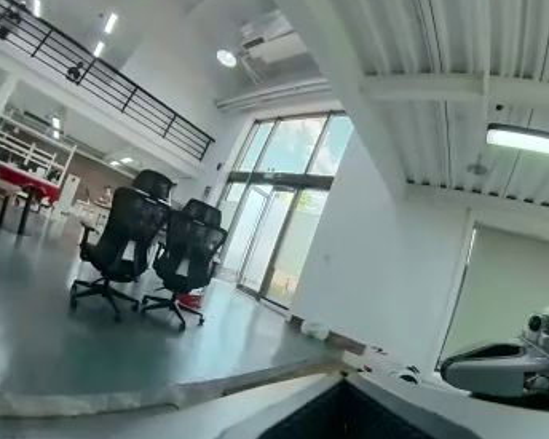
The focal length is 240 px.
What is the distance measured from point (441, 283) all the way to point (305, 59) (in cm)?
566.5

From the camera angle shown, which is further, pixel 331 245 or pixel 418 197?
pixel 331 245

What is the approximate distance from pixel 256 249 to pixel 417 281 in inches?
134.36

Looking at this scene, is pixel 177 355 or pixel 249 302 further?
pixel 249 302

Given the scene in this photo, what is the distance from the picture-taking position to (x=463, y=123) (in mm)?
1702

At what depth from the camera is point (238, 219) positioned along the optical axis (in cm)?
593.2

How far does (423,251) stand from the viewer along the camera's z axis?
2.743m

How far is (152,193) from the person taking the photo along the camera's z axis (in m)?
1.911

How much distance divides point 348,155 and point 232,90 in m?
4.957

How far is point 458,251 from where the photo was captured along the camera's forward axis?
8.023 ft

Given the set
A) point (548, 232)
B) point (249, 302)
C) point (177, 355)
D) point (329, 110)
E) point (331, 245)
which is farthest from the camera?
point (329, 110)

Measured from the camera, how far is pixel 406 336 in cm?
248.2

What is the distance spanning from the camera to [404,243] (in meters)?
2.955

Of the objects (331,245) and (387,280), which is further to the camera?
(331,245)

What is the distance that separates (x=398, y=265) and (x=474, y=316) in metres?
1.231

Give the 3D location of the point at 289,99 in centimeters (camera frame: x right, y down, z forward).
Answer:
(27.3, -298.5, 594.2)

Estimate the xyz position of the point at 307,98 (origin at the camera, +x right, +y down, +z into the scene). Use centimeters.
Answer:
(65.9, -288.6, 557.8)

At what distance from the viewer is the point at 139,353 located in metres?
1.421

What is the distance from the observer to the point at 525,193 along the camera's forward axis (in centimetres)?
191.8

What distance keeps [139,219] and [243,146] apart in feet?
17.699

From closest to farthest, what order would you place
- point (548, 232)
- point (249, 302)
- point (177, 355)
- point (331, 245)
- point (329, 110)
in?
1. point (177, 355)
2. point (548, 232)
3. point (331, 245)
4. point (249, 302)
5. point (329, 110)

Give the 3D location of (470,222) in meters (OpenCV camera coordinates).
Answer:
(2.488, -0.045, 2.480)

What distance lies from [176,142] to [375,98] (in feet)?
20.107
